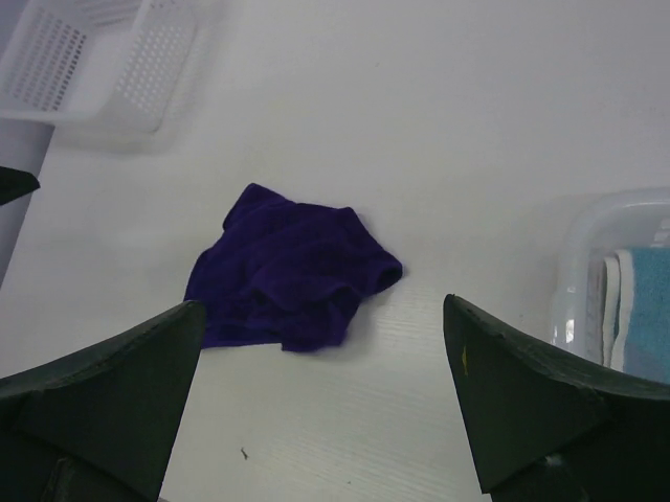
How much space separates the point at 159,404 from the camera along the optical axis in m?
0.112

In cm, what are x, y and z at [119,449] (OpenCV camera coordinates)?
(-4.9, 4.4, 9.2)

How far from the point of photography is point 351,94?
465mm

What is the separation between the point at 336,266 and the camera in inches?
15.33

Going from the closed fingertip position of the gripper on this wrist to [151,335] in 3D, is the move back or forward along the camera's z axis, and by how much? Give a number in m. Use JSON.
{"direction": "back", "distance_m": 0.042}

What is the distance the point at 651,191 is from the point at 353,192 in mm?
260

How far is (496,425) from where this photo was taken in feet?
0.330

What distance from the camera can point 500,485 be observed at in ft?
0.323

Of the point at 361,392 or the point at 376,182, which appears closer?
the point at 361,392

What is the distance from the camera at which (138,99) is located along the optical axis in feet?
1.825

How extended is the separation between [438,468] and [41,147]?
855 millimetres

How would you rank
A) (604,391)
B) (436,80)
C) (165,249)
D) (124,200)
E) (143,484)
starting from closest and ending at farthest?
(604,391)
(143,484)
(436,80)
(165,249)
(124,200)

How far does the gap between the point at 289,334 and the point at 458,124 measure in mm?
256

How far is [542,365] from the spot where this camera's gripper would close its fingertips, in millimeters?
80

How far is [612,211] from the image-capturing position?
0.229 m

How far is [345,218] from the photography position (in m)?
0.400

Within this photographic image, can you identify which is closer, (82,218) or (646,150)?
(646,150)

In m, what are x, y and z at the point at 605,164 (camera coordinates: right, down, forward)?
(0.215, -0.072, 0.328)

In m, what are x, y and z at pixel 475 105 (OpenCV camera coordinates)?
(0.132, -0.142, 0.393)

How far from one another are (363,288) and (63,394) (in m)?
0.314

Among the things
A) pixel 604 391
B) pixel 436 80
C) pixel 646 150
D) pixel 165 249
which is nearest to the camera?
pixel 604 391

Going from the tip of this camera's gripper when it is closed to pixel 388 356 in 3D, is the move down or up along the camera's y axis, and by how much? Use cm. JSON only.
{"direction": "down", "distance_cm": 7.2}

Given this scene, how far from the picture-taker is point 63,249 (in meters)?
0.646

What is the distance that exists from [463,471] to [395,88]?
36.8 cm

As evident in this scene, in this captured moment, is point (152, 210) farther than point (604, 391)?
Yes

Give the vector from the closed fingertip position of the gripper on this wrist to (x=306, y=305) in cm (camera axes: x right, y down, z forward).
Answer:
(-2.4, 2.9, 23.9)

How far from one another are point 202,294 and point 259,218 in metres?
0.110
